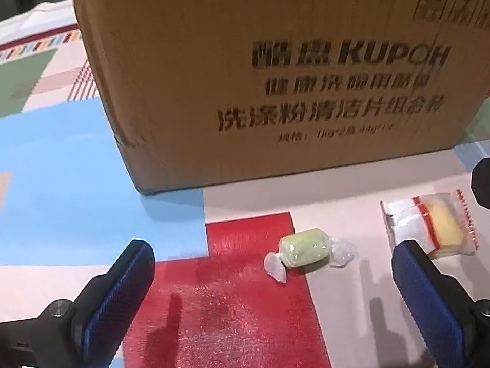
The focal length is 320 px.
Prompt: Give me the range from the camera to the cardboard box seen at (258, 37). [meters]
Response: About 0.114 meters

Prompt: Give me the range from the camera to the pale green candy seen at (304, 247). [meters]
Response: About 0.150 meters

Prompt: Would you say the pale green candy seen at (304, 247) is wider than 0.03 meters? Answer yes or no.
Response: No

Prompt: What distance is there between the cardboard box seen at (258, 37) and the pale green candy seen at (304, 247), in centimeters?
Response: About 9.9 centimeters

